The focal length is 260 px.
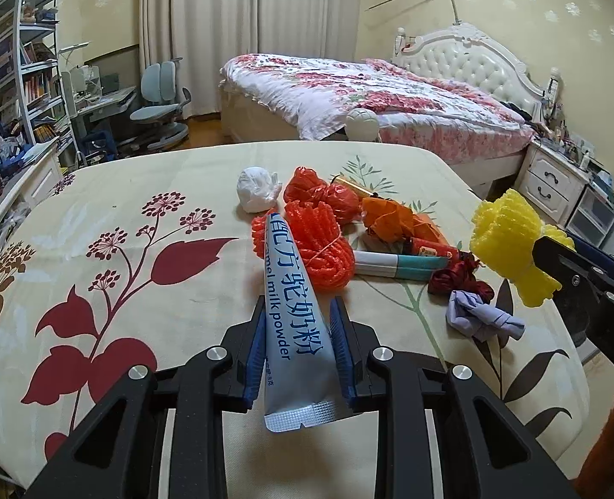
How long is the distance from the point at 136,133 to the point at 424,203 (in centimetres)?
276.5

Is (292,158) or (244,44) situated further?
(244,44)

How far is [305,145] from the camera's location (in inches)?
16.12

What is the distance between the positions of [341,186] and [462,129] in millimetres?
927

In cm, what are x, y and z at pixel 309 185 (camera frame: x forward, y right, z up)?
(24.6, 0.3, 6.1)

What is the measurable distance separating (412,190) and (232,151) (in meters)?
0.28

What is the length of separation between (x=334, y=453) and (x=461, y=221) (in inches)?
11.13

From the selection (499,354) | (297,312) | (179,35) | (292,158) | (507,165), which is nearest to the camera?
(297,312)

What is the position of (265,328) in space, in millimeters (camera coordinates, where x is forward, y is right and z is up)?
(100, -16, -31)

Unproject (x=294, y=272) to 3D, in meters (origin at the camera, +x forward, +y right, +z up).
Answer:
(0.104, -0.005, -0.009)

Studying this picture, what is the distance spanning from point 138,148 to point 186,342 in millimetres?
2419

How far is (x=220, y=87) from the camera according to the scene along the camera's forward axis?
1.77 metres

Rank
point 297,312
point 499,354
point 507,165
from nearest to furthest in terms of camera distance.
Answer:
1. point 297,312
2. point 499,354
3. point 507,165

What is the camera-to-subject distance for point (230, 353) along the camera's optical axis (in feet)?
0.25

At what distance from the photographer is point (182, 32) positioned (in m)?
1.68

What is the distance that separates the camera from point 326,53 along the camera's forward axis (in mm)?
2493

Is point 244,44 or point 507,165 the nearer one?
point 507,165

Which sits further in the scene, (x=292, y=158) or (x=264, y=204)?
(x=292, y=158)

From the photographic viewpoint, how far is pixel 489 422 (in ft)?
0.15

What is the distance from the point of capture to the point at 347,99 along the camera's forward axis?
0.67 m

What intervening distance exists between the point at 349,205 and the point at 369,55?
3.50m

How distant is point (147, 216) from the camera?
0.26 m

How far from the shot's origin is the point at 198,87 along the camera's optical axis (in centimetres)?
218.5
